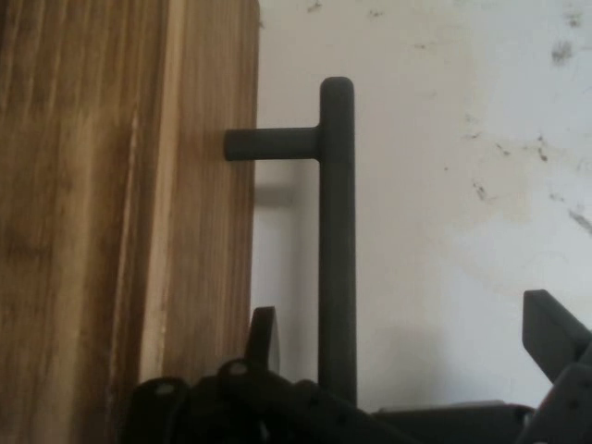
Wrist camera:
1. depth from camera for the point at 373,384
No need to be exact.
0.27 metres
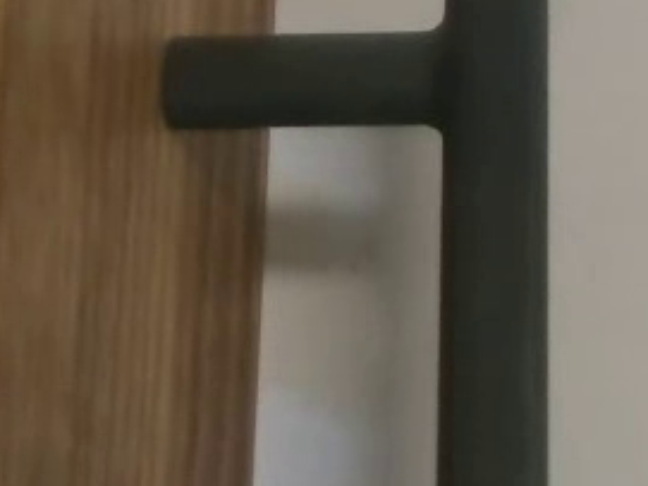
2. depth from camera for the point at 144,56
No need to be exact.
0.20 metres
